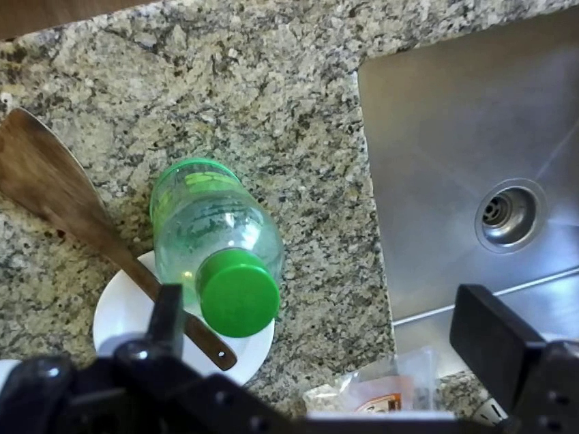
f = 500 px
the green cap physical width	0.040 m
the green cap distance from viewpoint	0.255 m
